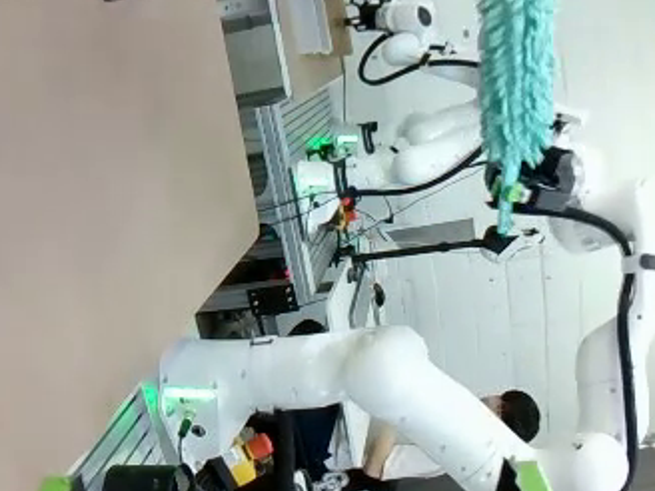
- What distance is the spot at x=504, y=374 from the camera at?
[A] 1.9 meters
[B] 3.7 meters
- [B] 3.7 meters
- What distance is the spot at x=506, y=312 from the camera at?
[A] 2.1 meters
[B] 1.2 meters
[C] 3.6 meters
- [C] 3.6 meters
- What distance is the duster at x=516, y=56 from the camera at?
[A] 0.8 meters
[B] 1.2 meters
- [A] 0.8 meters
